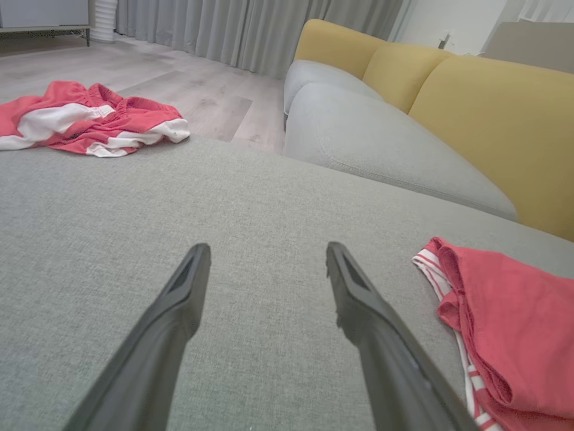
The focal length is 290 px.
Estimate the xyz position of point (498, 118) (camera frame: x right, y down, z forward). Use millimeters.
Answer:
(687, -317, 989)

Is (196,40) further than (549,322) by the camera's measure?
Yes

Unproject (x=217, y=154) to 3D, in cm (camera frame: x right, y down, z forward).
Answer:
(-9.9, -8.5, 40.7)

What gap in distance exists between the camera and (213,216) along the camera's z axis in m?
0.278

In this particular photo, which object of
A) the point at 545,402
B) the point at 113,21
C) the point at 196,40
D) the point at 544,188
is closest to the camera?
the point at 545,402

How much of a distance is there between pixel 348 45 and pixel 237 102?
3.858 feet

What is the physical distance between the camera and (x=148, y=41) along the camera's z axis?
3338mm

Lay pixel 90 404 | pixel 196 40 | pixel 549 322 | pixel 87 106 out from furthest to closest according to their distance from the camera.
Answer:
pixel 196 40 → pixel 87 106 → pixel 549 322 → pixel 90 404

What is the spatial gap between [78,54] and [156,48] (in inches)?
46.99

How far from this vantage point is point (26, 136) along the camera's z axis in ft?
0.992

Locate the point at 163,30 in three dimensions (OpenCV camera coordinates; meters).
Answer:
(-1.427, -2.136, 3.299)

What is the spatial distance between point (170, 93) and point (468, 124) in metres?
1.705

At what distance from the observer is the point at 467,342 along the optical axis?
0.226m

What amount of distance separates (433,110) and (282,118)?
3.451 feet

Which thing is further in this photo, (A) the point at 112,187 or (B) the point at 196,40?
(B) the point at 196,40

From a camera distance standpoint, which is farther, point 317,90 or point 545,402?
point 317,90

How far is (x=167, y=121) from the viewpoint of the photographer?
0.380 metres

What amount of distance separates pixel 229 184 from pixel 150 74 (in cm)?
227.2

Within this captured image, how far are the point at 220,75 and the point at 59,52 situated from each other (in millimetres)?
1311

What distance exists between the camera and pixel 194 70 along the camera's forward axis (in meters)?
2.675

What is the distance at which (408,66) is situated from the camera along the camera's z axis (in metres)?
1.783

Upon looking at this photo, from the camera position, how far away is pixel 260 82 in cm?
306.5

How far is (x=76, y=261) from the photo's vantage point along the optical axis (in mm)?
198
